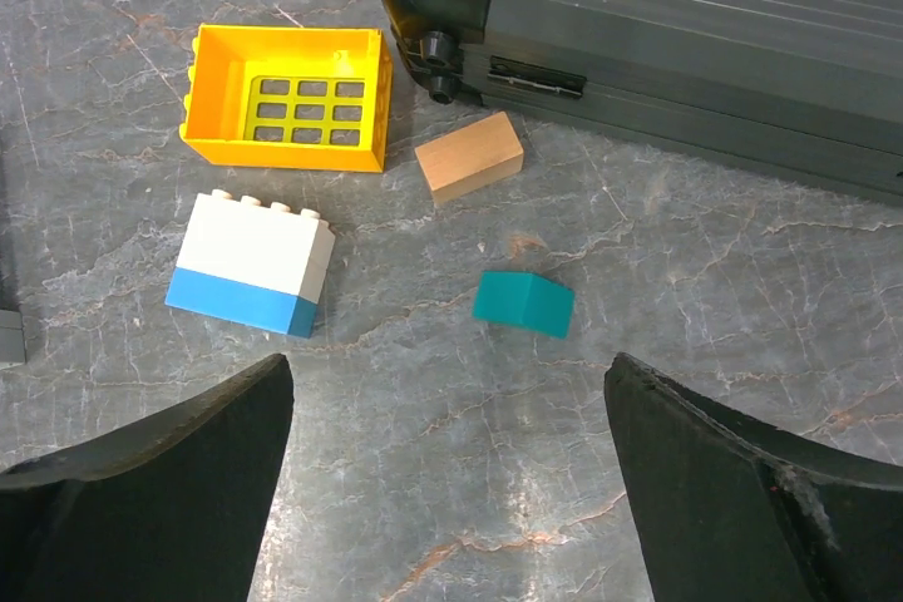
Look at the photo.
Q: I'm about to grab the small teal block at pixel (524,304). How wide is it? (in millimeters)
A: 27 mm wide.
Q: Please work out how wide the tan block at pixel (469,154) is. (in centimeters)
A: roughly 3.1 cm
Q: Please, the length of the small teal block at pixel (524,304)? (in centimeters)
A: Maybe 5.0 cm.
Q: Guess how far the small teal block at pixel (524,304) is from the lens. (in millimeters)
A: Maybe 262 mm.
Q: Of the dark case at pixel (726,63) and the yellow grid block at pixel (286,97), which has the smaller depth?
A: It's the dark case.
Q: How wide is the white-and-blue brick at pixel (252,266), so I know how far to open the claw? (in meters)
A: It measures about 0.071 m.
